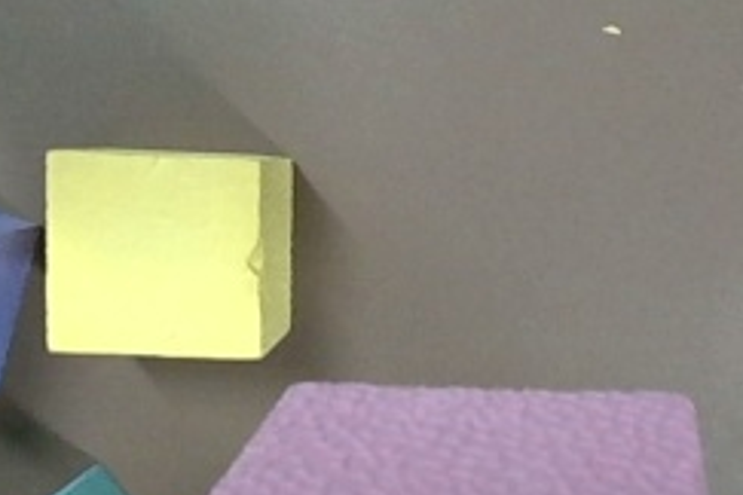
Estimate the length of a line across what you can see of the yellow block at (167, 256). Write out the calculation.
Actual span ~ 5.9 cm
Edge pixels: (164, 357), (171, 155)
Apparent span = sqrt((171 - 164)**2 + (357 - 155)**2) = 202 px
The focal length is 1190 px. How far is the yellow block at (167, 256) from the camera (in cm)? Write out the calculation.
Depth = focal length * actual span / apparent span = 1190 * 5.9 / 202 = 34.8 cm
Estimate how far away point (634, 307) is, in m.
0.412
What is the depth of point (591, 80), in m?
0.401
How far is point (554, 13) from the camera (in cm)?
39.7
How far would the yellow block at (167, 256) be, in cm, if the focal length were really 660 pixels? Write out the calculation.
Depth = focal length * actual span / apparent span = 660 * 5.9 / 202 = 19.3 cm
